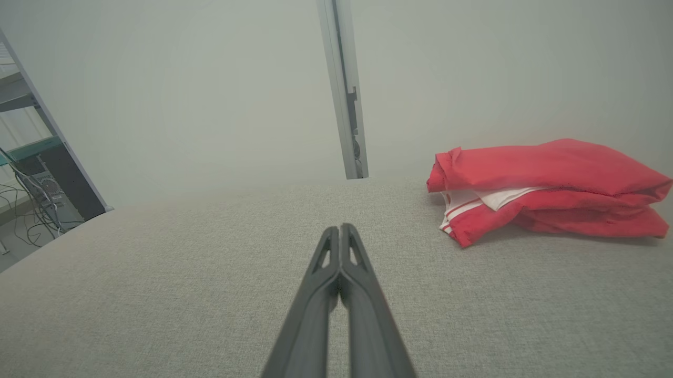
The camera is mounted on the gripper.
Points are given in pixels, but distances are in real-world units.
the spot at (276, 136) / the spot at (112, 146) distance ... 58.0 centimeters
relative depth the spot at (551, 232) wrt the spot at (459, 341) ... 7.5 centimeters
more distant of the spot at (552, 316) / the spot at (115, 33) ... the spot at (115, 33)
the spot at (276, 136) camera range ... 75.7 centimeters
